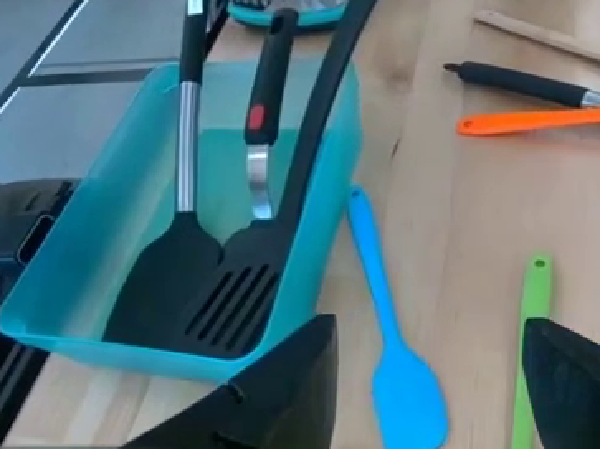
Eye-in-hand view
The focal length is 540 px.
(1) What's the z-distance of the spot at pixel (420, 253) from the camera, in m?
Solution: 0.374 metres.
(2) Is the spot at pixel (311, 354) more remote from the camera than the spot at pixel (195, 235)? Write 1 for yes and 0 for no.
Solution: 0
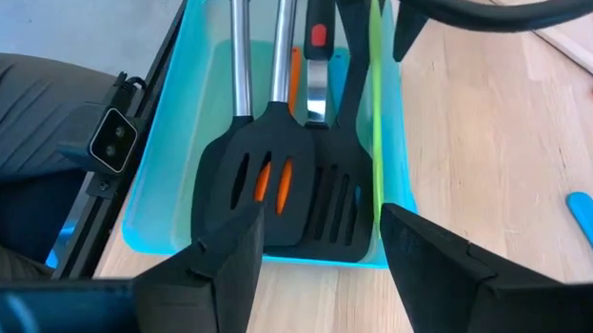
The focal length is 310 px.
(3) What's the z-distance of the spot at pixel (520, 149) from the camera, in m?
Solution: 0.302 metres.
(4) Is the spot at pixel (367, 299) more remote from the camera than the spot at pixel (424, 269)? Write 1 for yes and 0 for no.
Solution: 1
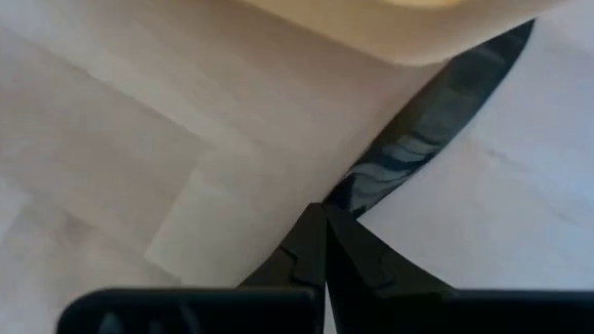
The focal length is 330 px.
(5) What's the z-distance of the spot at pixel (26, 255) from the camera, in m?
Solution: 0.119 metres.
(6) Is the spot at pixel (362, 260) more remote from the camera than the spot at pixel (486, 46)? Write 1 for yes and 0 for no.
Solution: 0
